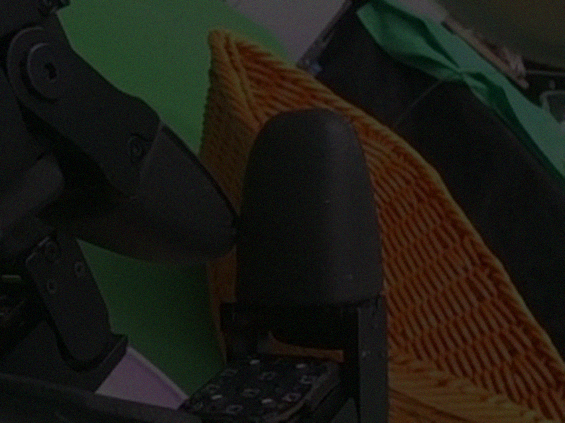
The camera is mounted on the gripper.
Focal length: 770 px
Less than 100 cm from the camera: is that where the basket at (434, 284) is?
Yes
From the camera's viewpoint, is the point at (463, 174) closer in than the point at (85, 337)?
No
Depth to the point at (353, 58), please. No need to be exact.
126 cm
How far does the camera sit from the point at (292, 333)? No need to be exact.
14 cm
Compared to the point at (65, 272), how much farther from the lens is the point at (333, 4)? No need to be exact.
256 cm
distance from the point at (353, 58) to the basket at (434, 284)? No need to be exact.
85 cm
